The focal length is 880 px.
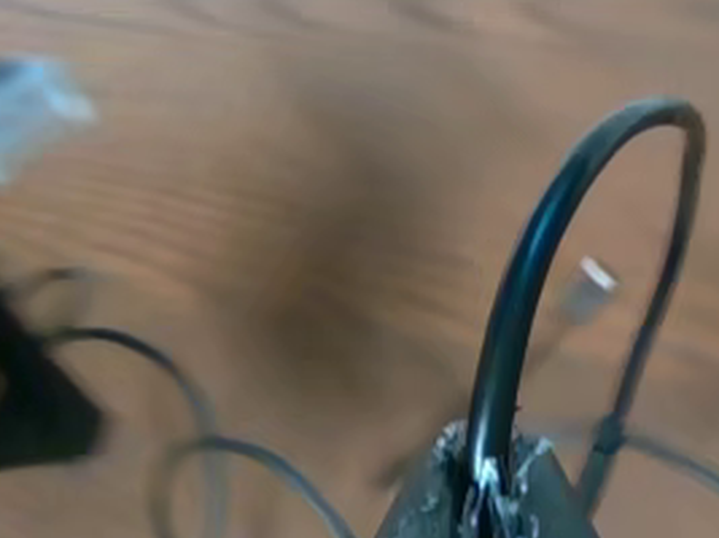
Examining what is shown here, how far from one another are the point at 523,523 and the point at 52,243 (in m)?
0.55

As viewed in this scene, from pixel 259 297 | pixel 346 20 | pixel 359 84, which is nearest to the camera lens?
pixel 259 297

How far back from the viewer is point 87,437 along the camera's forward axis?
300 mm

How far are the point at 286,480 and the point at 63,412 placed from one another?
0.533 feet

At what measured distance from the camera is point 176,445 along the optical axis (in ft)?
1.53

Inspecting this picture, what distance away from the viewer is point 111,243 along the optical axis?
56.1 centimetres

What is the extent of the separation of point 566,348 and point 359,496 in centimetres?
12.0

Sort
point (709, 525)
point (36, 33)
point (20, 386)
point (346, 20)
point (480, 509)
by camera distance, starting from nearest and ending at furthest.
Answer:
point (480, 509) → point (20, 386) → point (709, 525) → point (346, 20) → point (36, 33)

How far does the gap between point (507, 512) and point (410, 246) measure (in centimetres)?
41.0

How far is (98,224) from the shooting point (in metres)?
0.57

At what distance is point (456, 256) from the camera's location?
1.538 feet

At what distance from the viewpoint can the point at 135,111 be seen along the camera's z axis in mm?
623

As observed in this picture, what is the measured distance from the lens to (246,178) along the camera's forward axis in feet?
1.81

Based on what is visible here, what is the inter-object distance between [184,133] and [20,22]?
23.9 cm

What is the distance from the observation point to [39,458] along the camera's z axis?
292mm

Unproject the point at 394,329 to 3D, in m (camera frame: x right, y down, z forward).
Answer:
(0.020, 0.031, 0.457)

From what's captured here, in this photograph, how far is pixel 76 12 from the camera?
2.353ft

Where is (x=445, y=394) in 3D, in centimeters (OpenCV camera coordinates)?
(4.3, 6.0, 42.9)

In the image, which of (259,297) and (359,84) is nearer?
(259,297)

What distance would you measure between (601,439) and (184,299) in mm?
250

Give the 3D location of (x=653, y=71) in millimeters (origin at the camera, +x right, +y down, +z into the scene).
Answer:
(174, -117, 493)

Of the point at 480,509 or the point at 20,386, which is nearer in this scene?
the point at 480,509

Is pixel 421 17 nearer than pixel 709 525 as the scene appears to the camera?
No
